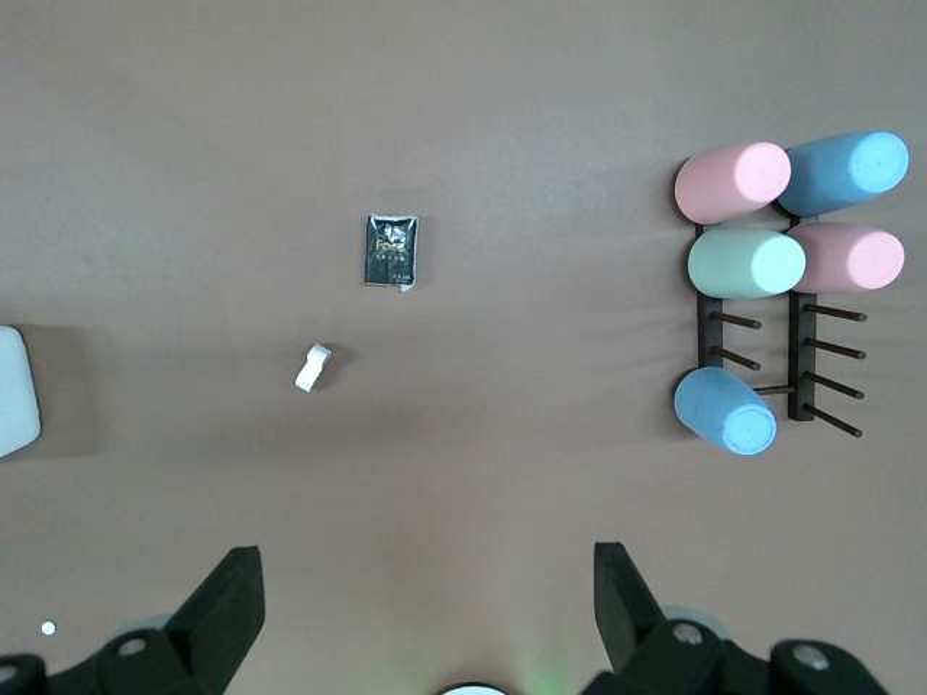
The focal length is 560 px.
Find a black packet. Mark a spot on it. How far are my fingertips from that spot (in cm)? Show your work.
Where the fingertips would meet: pixel (430, 553), depth: about 16.4 cm
Black packet: pixel (393, 252), depth: about 60.3 cm
Ahead = object depth - fingertip depth = 60.3 - 16.4 = 43.9 cm
Right of the fingertips: about -6.8 cm
Down from the fingertips: about -16.4 cm
Distance = sqrt(ahead^2 + right^2 + down^2) = sqrt(43.9^2 + (-6.8)^2 + (-16.4)^2) = 47.4 cm
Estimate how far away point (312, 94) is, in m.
0.600
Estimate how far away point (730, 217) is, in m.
0.575
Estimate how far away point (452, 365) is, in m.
0.655
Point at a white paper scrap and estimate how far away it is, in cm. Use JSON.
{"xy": [313, 368], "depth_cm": 62.2}
